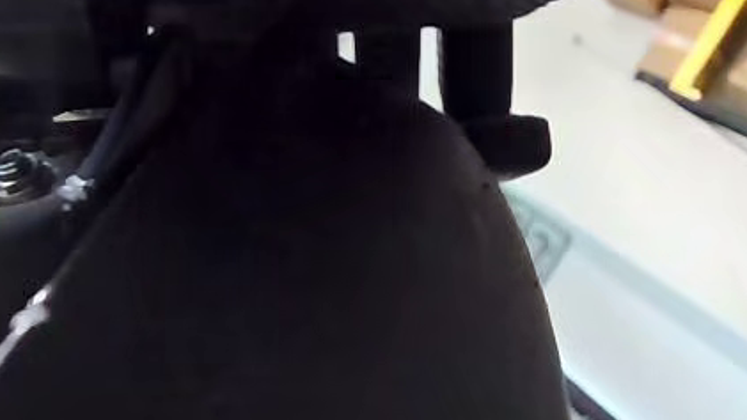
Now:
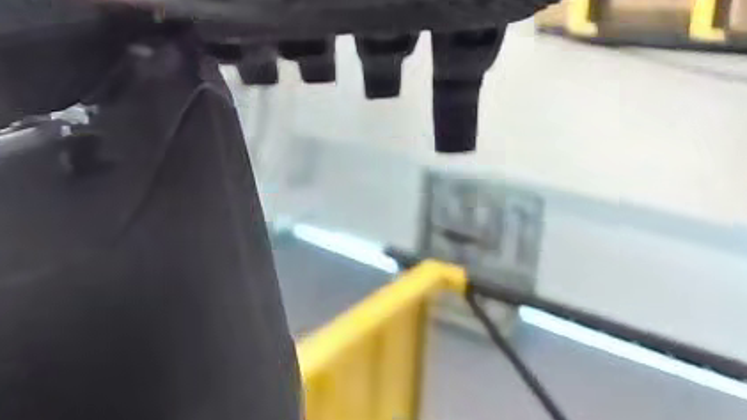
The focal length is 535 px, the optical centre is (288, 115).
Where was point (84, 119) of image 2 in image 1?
moved
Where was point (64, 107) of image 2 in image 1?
moved
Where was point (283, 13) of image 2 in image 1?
on the gripper
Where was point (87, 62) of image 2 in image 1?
moved
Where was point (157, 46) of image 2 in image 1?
moved
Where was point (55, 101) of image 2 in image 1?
moved
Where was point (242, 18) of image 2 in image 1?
on the gripper
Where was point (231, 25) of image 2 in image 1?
on the gripper
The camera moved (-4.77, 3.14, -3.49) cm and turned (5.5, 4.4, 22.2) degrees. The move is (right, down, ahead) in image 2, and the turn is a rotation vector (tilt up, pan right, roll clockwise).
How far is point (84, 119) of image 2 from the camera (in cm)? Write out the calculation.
Match in image 1: it moved, so can't triangulate
Depth ~ 6.1 cm
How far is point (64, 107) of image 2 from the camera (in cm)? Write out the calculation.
Match in image 1: it moved, so can't triangulate
Depth ~ 6.5 cm
